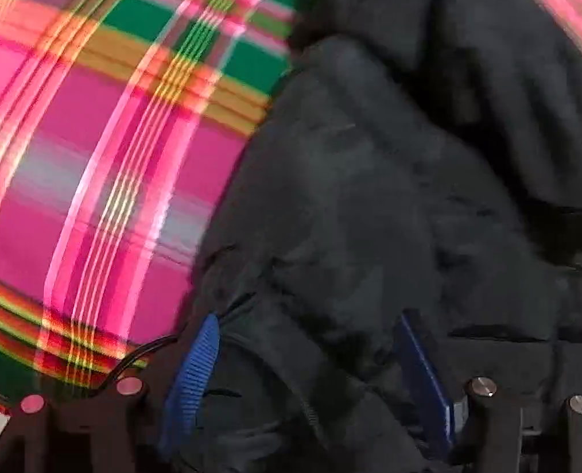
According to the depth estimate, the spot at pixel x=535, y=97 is 174 millimetres from the camera.
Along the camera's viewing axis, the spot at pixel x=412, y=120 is 182 millimetres out.
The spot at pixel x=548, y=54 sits 169 millimetres from the camera.
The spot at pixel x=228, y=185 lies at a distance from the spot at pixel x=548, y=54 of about 227 millimetres.
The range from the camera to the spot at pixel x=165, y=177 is 163 millimetres.
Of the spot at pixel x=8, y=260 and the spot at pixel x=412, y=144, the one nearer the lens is the spot at pixel x=8, y=260.
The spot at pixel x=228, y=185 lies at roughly 176 millimetres from the camera.
